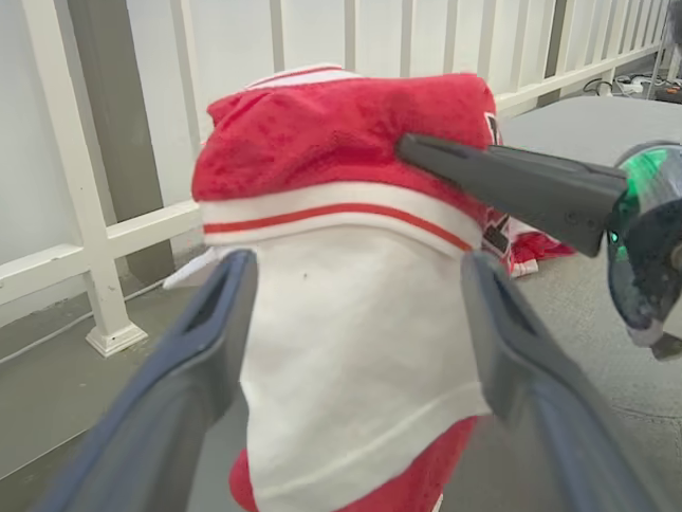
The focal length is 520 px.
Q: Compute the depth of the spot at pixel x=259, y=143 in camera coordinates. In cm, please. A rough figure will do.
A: about 18 cm
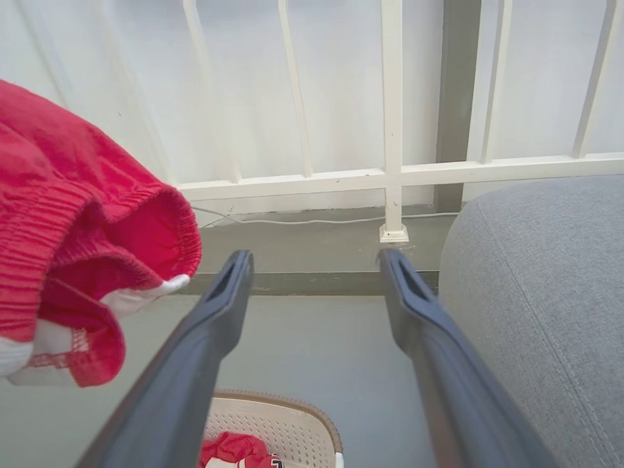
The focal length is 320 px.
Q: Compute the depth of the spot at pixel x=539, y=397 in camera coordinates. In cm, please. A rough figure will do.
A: about 24 cm
